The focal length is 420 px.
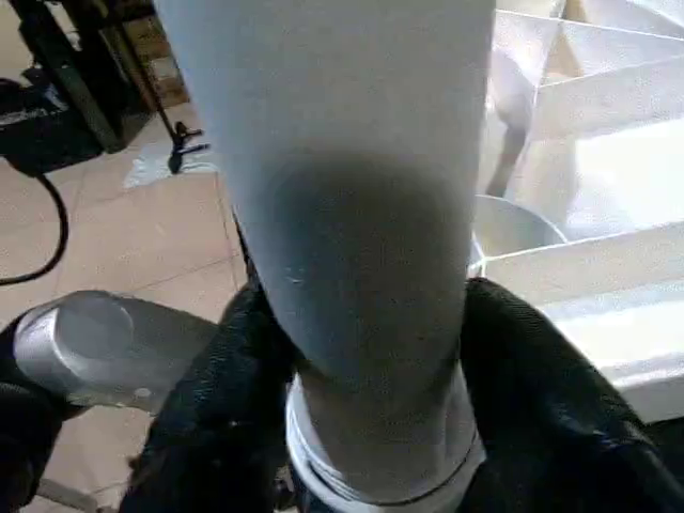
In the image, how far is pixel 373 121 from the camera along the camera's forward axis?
0.058m

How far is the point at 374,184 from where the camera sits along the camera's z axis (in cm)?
6.2

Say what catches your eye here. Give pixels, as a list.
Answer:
- leg [353, 214]
